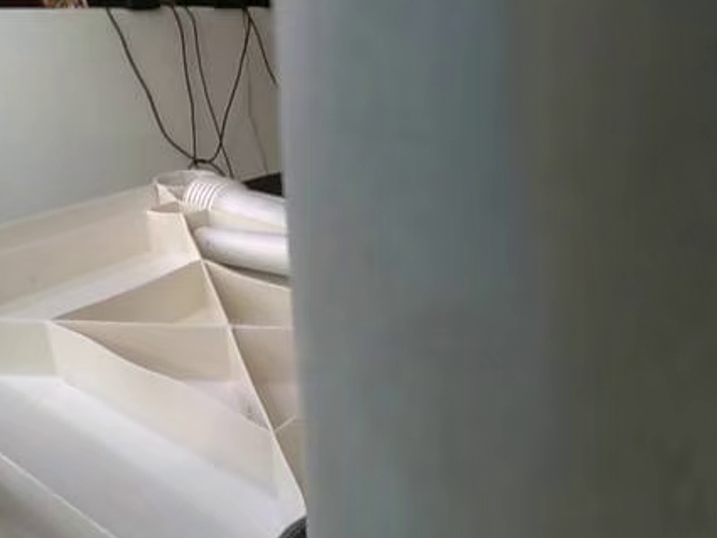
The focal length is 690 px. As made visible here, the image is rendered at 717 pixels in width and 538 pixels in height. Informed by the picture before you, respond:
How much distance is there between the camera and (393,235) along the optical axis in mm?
52

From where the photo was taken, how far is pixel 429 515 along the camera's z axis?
6.2 centimetres

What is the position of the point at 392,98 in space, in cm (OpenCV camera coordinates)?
(0.2, -1.2, 4.8)

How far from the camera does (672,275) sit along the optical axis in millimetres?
47

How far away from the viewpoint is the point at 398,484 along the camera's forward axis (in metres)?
0.06

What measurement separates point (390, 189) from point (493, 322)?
1.3 centimetres

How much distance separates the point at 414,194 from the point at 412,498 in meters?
0.03

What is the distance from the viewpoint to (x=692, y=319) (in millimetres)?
49

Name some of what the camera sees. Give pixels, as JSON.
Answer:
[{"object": "white wall", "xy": [61, 100]}]

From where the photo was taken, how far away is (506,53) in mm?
43

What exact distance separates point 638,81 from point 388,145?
0.02 metres

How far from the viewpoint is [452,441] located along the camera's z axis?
5.8 cm

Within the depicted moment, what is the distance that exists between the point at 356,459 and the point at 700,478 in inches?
1.20

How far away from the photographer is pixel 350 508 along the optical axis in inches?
2.66

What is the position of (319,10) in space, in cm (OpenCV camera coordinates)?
(-0.3, -1.9, 4.9)
